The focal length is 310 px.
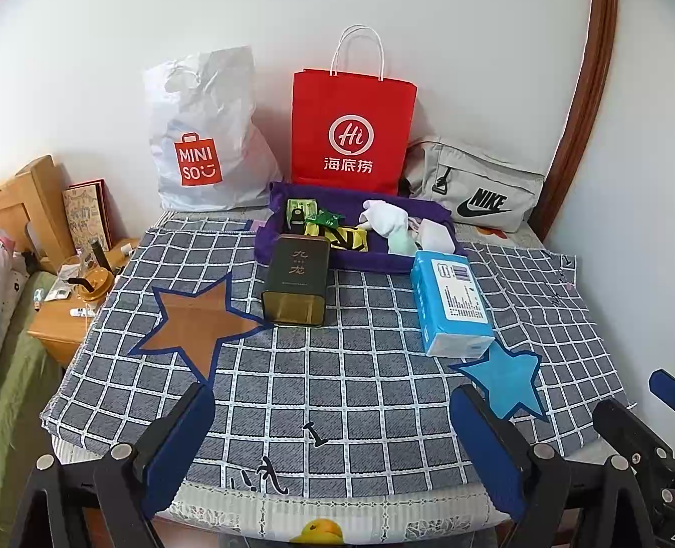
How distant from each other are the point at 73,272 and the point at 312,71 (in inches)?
30.81

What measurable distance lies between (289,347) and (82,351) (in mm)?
302

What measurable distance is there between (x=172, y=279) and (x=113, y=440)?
264mm

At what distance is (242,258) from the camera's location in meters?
0.487

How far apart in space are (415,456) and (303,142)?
1.819 ft

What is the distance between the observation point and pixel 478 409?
8.7 centimetres

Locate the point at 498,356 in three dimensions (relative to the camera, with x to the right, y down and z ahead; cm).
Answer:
(23.7, 11.6, 39.5)

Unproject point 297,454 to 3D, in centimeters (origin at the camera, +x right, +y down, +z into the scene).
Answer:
(-4.1, 18.5, 27.7)

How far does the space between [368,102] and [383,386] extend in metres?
0.480

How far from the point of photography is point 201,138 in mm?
449

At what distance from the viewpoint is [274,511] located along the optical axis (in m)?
0.230

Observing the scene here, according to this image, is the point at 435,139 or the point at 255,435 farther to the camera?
the point at 435,139

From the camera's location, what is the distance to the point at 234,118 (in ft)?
1.466

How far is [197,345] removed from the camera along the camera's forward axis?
14.11 inches

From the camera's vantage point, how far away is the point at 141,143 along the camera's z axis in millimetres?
618

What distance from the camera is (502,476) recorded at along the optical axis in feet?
0.207

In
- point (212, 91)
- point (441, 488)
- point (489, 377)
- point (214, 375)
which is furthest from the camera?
point (212, 91)

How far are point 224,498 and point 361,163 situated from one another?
0.595 m

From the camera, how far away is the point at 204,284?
438mm

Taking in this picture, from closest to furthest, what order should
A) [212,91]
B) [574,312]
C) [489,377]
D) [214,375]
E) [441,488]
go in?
[441,488] → [214,375] → [489,377] → [212,91] → [574,312]

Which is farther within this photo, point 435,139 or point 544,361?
point 435,139

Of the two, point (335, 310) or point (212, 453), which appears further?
point (335, 310)

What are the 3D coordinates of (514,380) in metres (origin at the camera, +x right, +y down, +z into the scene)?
(0.249, 0.143, 0.362)
